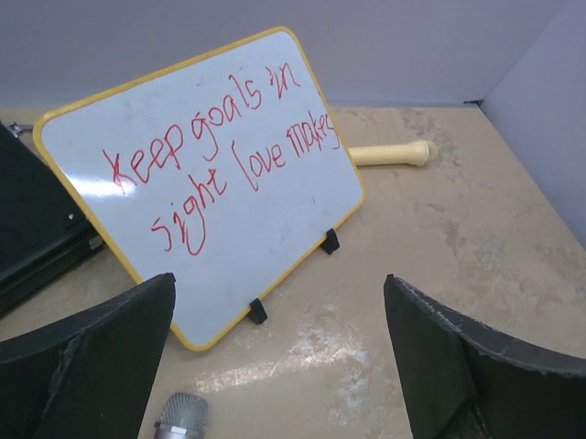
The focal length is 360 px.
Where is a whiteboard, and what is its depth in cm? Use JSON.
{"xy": [265, 219], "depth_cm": 44.7}
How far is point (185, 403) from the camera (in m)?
0.341
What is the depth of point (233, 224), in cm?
41.9
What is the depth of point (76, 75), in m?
0.539
